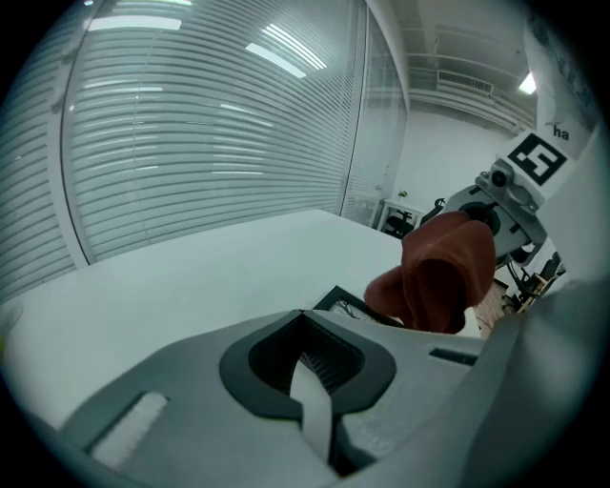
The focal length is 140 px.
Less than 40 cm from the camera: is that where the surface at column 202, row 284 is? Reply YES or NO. YES
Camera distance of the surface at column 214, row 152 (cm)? 28.9
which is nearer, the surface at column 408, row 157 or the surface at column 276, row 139 surface at column 276, row 139
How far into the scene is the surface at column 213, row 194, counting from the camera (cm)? 33.4
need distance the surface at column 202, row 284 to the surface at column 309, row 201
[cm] 56.9
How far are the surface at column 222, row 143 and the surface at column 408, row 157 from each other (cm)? 295.9
